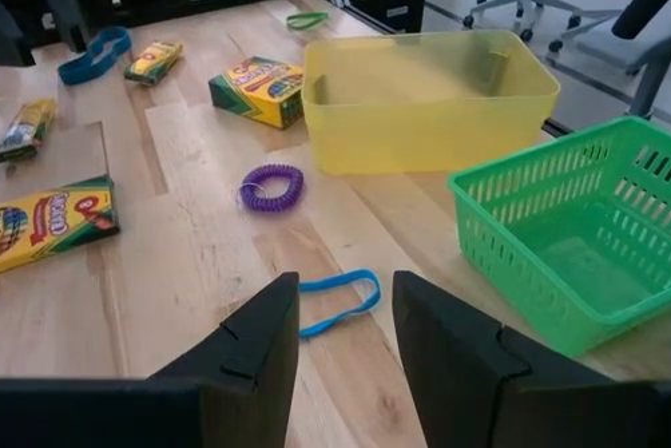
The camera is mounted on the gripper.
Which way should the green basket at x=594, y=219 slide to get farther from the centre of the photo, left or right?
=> right
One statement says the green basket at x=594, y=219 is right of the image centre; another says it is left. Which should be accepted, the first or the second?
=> the first
